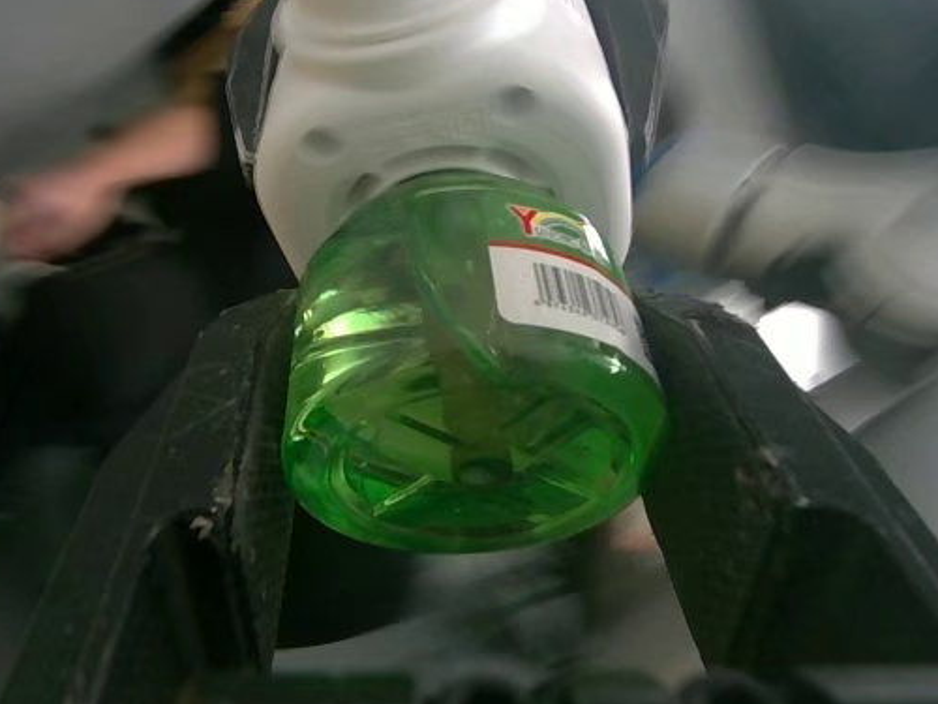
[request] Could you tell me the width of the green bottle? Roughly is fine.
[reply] 4 cm
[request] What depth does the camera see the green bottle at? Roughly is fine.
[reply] 7 cm
